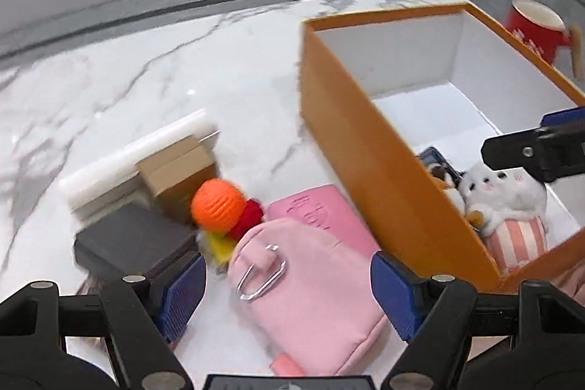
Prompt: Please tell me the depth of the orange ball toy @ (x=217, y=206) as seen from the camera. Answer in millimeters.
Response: Approximately 318 millimeters

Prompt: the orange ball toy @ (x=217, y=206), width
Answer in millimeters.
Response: Approximately 39 millimeters

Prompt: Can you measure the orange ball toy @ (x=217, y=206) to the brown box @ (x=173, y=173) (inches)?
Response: Approximately 2.0 inches

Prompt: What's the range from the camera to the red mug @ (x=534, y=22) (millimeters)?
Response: Approximately 494 millimeters

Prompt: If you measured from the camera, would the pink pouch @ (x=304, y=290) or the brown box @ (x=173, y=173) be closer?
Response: The pink pouch

